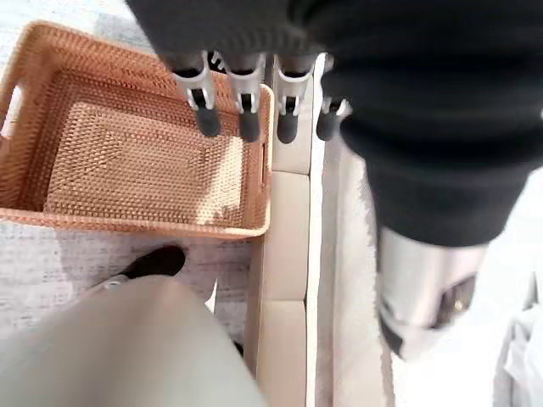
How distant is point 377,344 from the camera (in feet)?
1.207

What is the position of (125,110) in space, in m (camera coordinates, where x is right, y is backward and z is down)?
(-0.309, -0.539, -0.220)

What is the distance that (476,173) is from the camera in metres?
0.058

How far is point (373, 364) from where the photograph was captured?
0.371m

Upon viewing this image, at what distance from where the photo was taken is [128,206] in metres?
0.510

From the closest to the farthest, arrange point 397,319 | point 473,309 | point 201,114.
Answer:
point 397,319
point 201,114
point 473,309

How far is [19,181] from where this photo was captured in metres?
0.434

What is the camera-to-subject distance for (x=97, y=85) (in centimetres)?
52.5

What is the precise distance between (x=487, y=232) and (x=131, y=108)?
24.99 inches

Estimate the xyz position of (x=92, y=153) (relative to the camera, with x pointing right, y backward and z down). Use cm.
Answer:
(-35.0, -50.3, -12.5)

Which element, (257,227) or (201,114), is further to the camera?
(257,227)

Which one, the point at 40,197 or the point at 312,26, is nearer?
the point at 312,26

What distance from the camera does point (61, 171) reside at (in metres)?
0.477

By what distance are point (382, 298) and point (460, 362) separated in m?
0.322

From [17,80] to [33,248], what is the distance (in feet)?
1.124

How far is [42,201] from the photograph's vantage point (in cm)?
46.0

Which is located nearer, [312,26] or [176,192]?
[312,26]

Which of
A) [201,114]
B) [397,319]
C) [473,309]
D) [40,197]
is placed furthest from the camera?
[40,197]

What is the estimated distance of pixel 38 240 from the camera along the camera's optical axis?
0.563m

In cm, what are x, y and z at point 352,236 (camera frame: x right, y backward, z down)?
(12.0, -42.9, 2.8)

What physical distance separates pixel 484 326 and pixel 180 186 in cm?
55.2

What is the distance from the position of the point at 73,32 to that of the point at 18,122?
0.167 meters

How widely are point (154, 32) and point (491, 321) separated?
0.447m
